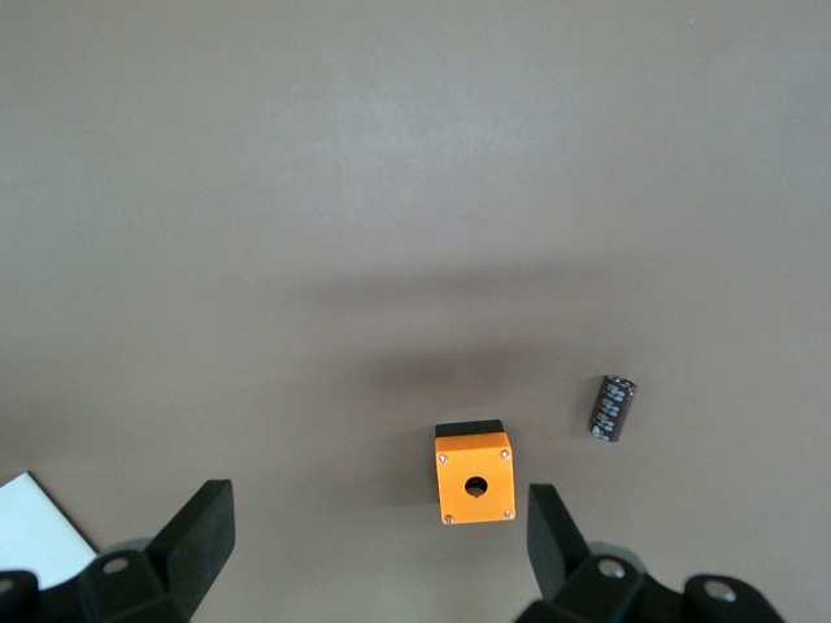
1. To get the cylinder over to the orange cube at column 473, row 478, would it have to go right or left in the image?
(A) left
(B) right
A
2. Compared with 1 cm, is the cylinder narrower?
(A) Yes
(B) No
B
